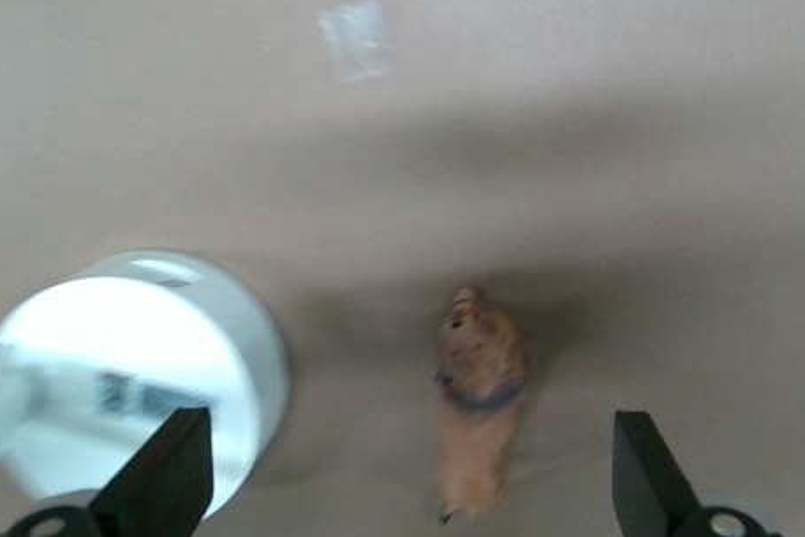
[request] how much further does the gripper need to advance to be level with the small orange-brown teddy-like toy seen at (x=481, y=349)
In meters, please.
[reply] Looking down the gripper's axis, the fingertips are behind the small orange-brown teddy-like toy seen at (x=481, y=349) by 0.064 m.
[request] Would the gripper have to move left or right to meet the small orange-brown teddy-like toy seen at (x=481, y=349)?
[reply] To bring the tool in line with the small orange-brown teddy-like toy seen at (x=481, y=349), nudge it right.
